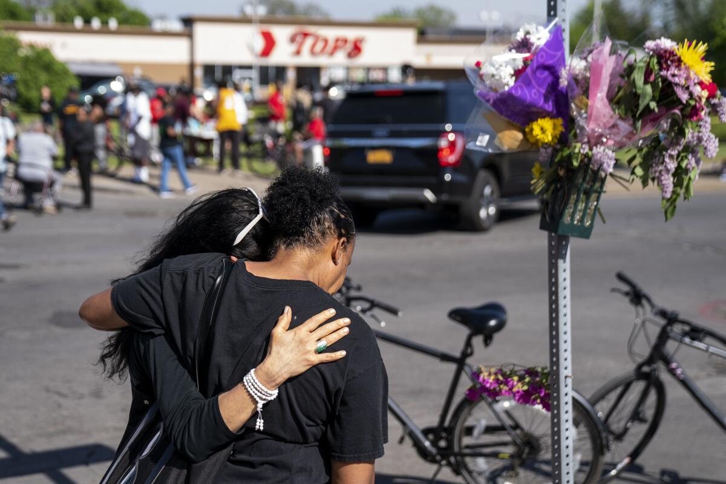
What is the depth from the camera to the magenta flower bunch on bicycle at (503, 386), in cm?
369.3
